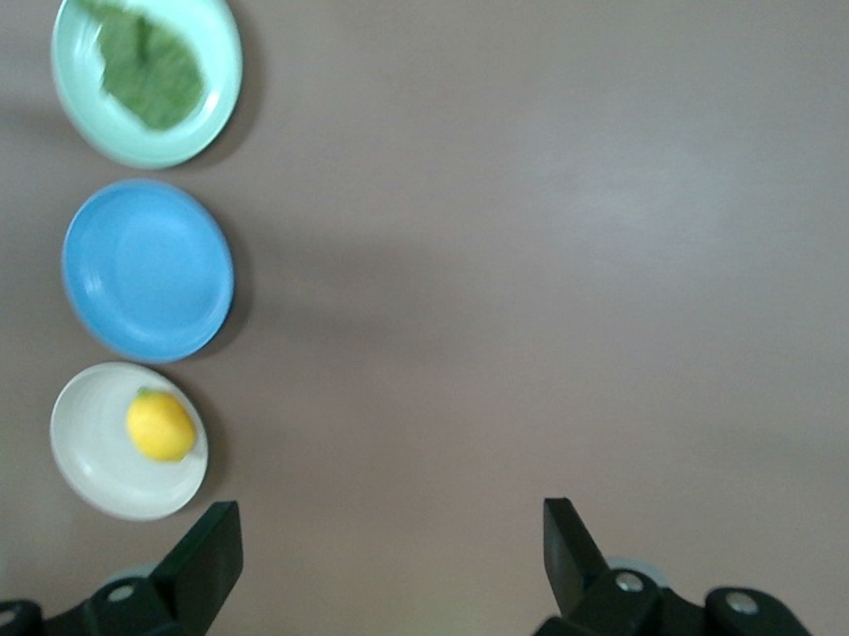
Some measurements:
Judging by the image, how wide do you think the lemon is, in centimetres?
8.4 cm
what is distance of the lemon to the camera
I need it in centimetres.
56.7 cm
How much distance separates the camera from the plate located at (146, 255), in centimetres?
57.7 cm
